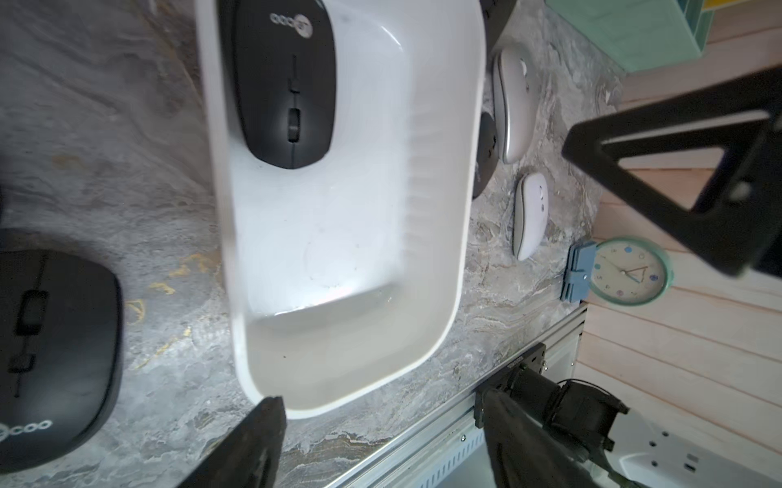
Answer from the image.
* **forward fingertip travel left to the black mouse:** 0.103 meters
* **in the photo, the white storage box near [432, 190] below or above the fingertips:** Above
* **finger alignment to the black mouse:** Left: 0.052 meters, up: 0.096 meters
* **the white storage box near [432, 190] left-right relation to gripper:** Right
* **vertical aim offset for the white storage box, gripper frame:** Up: 0.028 meters
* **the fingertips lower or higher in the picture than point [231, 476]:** Higher
